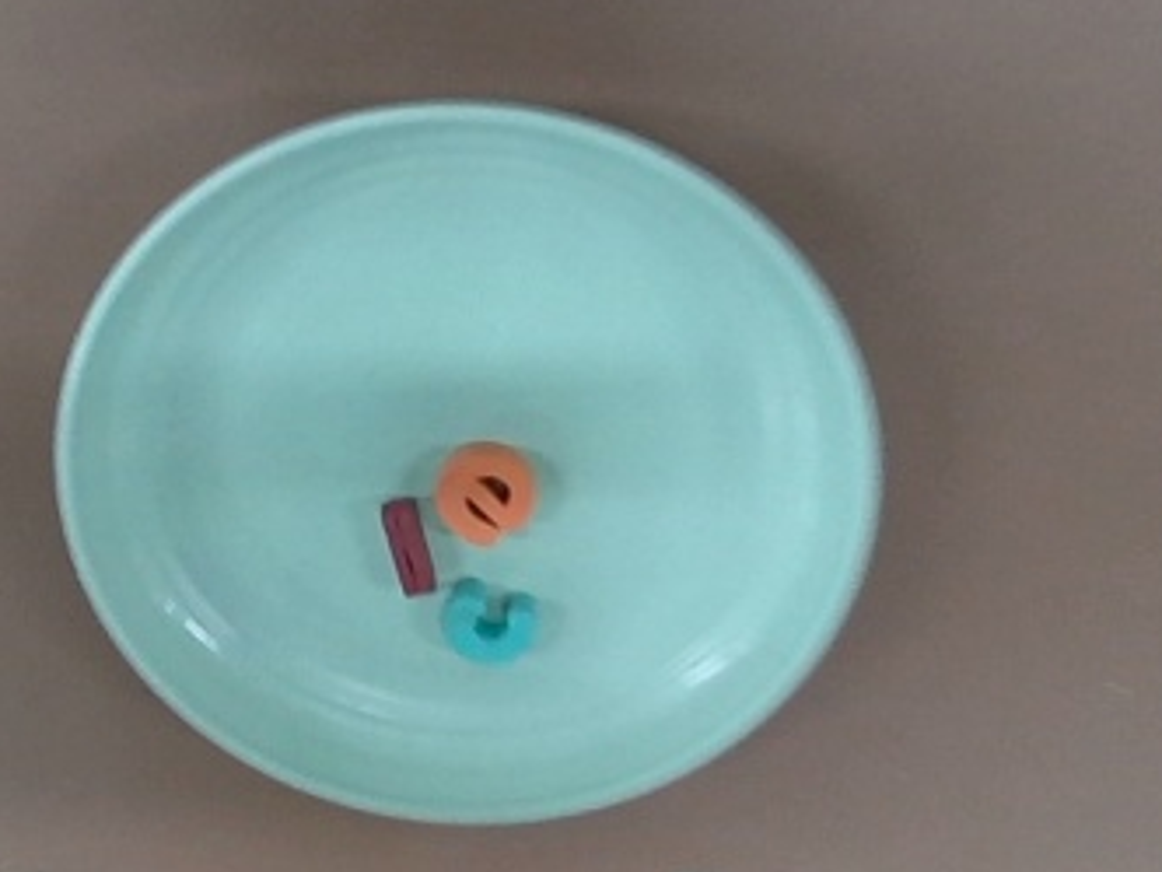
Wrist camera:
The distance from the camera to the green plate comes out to 32.6 centimetres.
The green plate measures 19.8 centimetres across.
